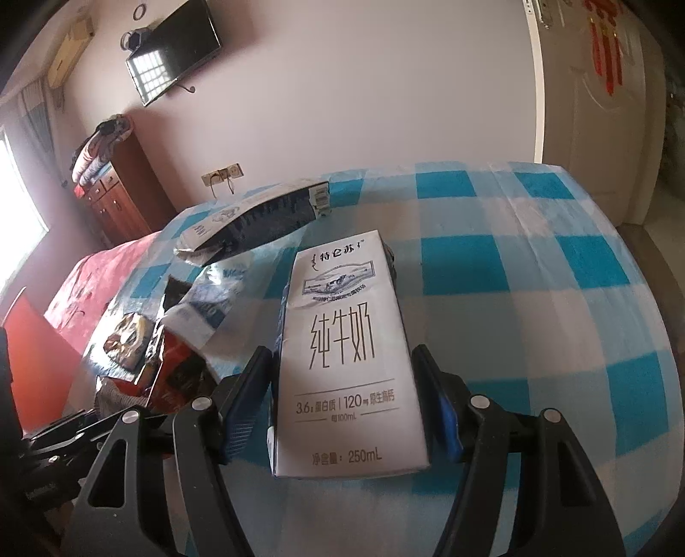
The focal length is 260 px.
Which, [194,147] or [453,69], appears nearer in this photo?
[453,69]

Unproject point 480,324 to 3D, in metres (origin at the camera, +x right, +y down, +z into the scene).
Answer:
(0.076, 0.023, 0.133)

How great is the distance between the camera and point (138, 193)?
1.406 metres

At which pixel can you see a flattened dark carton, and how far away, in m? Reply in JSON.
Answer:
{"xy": [257, 214], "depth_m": 0.192}

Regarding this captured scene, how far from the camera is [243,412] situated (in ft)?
0.257

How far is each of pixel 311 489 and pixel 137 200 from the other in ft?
6.930

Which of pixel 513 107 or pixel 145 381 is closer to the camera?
pixel 145 381

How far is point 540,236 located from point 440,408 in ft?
0.547

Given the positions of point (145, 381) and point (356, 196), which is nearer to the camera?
point (145, 381)

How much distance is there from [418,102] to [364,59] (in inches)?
12.16

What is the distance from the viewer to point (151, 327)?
7.55 inches

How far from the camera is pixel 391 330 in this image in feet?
0.332

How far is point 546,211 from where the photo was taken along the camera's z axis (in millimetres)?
177

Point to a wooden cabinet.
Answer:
(116, 193)

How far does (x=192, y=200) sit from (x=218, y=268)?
191.8cm

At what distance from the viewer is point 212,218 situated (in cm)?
19.4

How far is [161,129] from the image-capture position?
48.02 inches

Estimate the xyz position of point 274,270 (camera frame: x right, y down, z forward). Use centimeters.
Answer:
(-5.7, -1.1, 20.8)

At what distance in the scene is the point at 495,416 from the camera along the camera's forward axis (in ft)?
0.212

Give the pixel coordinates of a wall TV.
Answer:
(176, 56)
